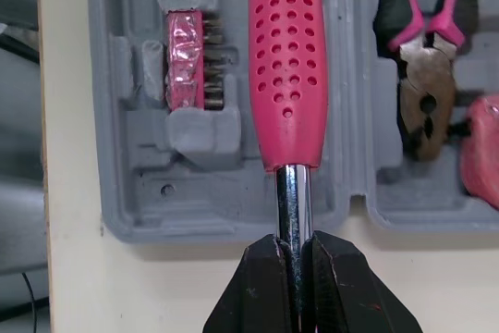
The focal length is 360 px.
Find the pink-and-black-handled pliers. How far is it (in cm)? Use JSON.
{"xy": [425, 50], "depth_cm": 17.2}
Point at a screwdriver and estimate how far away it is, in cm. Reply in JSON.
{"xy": [287, 75], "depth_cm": 9.9}
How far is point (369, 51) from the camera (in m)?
0.171
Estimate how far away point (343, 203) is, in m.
0.172
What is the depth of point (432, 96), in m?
0.173
